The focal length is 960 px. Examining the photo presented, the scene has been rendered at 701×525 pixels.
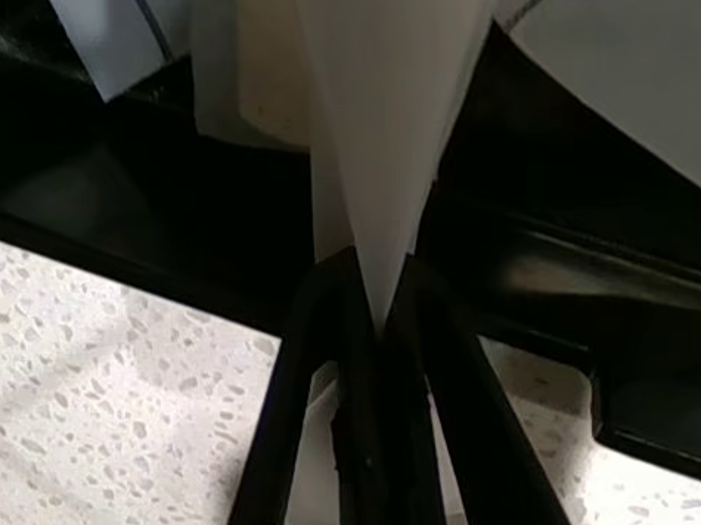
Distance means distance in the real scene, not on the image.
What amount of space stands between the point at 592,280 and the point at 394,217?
0.046 m

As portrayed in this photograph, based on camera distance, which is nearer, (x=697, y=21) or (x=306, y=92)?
(x=697, y=21)

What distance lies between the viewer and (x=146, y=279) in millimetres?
139

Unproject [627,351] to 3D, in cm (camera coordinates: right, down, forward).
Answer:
(4.0, 1.3, 14.3)

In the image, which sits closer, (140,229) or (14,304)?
(140,229)

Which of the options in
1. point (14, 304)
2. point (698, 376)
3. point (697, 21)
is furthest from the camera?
point (14, 304)

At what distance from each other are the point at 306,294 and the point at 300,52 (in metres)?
0.040

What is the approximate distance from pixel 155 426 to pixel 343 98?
0.445ft

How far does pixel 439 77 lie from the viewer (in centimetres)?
11.5

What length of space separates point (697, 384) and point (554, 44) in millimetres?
54

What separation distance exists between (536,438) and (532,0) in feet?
0.362

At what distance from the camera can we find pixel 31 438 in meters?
0.249

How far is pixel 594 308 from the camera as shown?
0.487 feet

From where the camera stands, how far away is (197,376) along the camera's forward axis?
0.220 meters

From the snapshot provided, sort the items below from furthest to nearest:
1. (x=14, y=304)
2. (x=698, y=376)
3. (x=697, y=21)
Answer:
(x=14, y=304), (x=698, y=376), (x=697, y=21)

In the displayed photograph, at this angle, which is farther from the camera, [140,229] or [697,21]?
[140,229]

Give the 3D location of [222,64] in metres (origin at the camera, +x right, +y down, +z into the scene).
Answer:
(-0.020, -0.031, 0.151)

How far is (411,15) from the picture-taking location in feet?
0.377

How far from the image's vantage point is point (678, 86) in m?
0.124

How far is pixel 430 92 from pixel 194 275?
0.147 feet

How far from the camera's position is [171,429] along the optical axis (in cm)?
23.3

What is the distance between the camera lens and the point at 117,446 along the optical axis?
24.1cm

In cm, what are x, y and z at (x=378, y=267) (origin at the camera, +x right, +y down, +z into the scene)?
(0.3, 0.1, 12.5)
